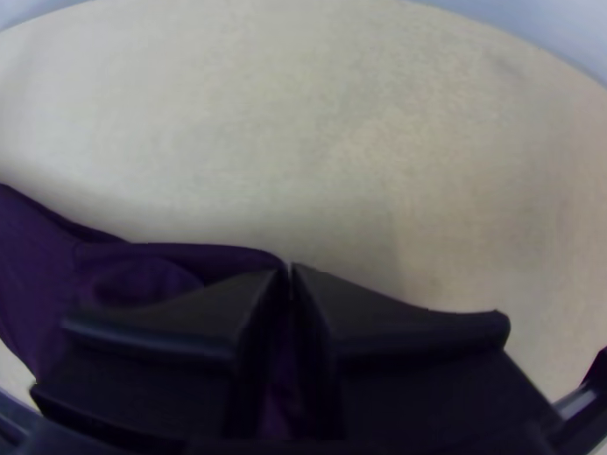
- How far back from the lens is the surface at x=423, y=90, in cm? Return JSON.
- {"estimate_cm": 17.2}
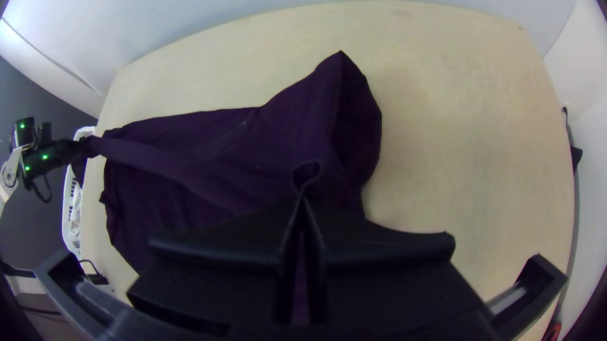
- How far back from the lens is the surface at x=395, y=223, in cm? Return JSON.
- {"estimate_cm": 20.9}
